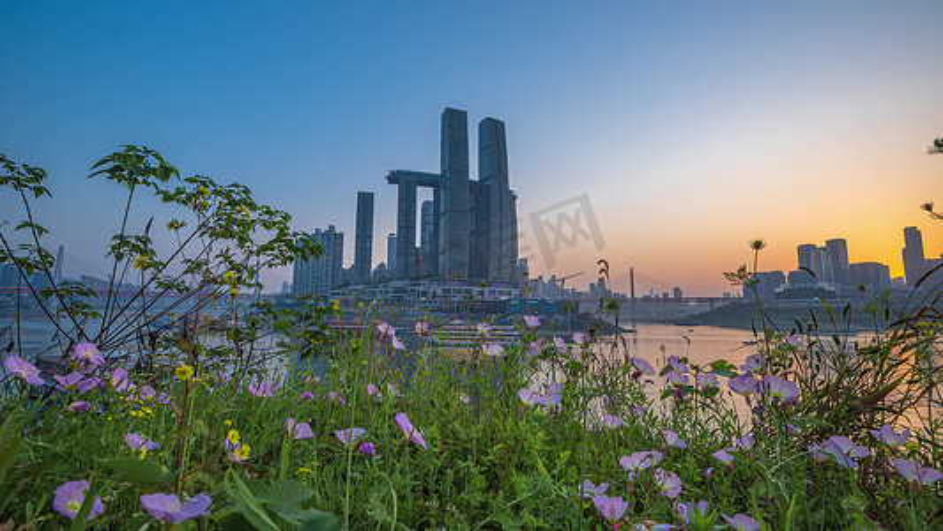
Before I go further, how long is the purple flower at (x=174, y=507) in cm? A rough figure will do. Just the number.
5
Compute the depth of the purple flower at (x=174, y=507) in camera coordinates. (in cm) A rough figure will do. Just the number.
38
